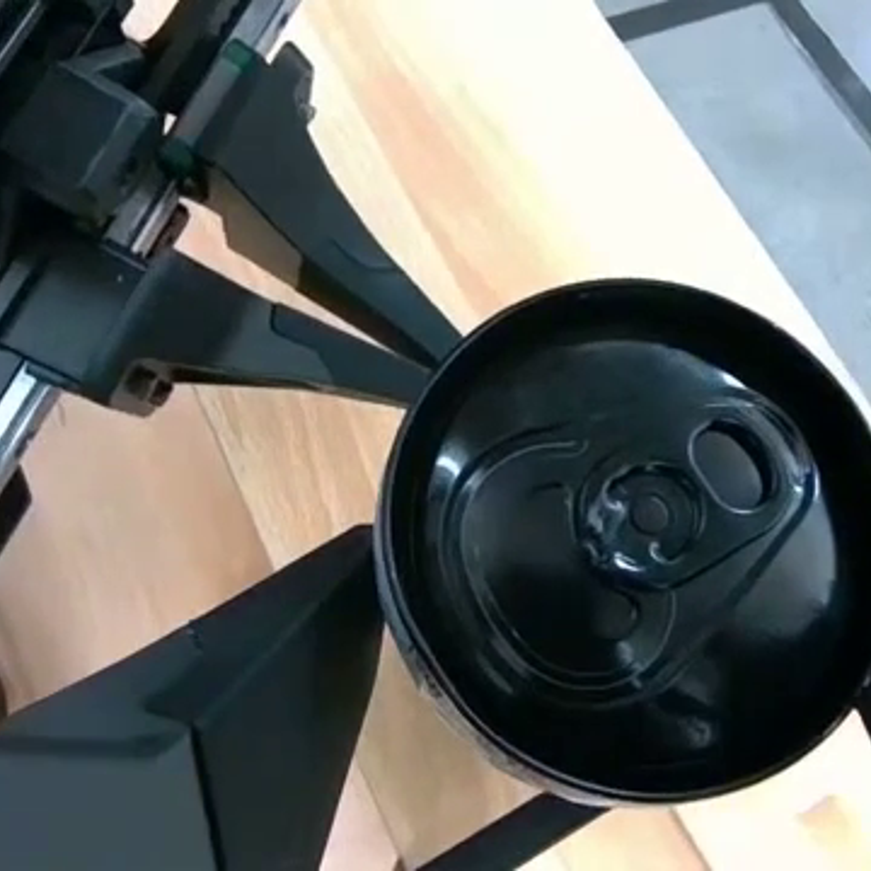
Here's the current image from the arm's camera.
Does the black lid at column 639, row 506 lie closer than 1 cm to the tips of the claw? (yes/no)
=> no
